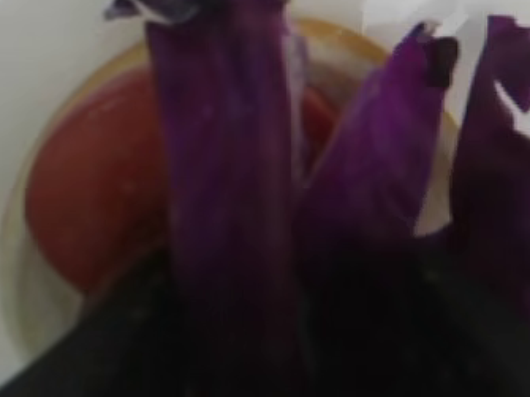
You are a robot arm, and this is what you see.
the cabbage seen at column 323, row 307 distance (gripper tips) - 0.2 in.
